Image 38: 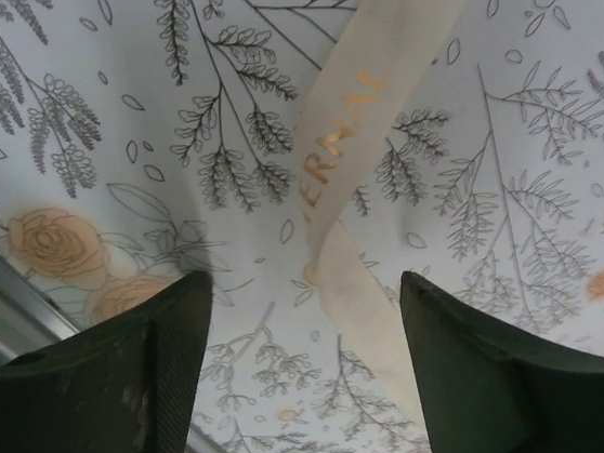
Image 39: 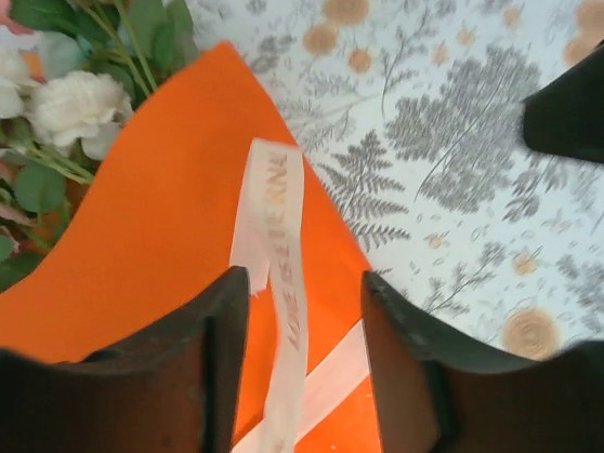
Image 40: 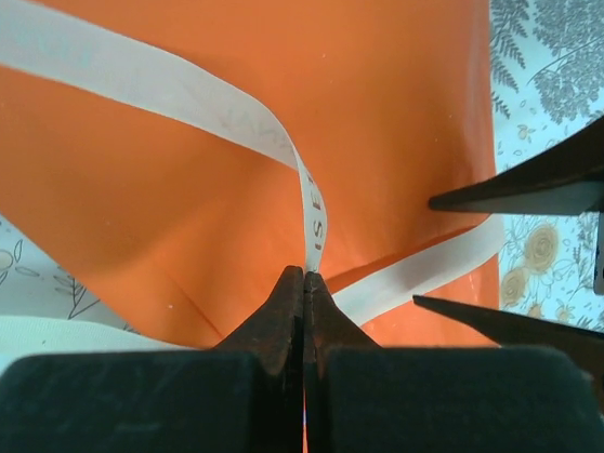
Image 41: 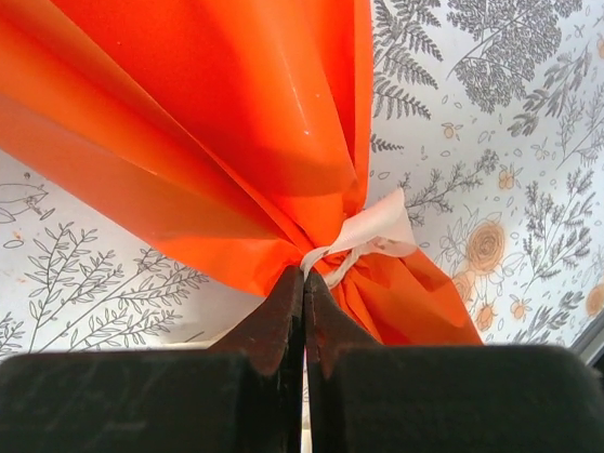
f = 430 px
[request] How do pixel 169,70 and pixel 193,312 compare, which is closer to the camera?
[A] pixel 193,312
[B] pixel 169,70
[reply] [B] pixel 169,70
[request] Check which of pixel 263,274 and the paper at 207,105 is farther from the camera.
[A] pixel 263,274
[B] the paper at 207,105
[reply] [A] pixel 263,274
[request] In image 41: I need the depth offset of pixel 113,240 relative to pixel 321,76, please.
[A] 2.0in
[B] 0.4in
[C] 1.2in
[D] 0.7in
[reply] [A] 2.0in
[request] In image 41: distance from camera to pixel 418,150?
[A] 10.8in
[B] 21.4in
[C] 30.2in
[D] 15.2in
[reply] [A] 10.8in
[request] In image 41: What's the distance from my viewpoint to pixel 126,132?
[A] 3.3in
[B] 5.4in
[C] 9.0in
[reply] [B] 5.4in
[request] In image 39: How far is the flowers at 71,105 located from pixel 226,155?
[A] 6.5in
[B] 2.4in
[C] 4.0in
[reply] [C] 4.0in
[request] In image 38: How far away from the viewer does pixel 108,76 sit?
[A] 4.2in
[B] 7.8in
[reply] [A] 4.2in
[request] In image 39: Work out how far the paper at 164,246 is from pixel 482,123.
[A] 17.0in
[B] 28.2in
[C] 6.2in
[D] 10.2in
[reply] [D] 10.2in
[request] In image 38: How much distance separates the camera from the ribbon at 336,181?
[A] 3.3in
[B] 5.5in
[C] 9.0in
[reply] [B] 5.5in
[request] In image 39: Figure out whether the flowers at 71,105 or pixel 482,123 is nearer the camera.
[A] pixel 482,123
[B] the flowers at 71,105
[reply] [B] the flowers at 71,105
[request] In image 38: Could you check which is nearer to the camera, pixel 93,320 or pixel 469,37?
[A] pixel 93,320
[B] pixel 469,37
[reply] [B] pixel 469,37
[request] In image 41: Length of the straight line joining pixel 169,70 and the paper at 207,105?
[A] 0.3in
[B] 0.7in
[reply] [B] 0.7in
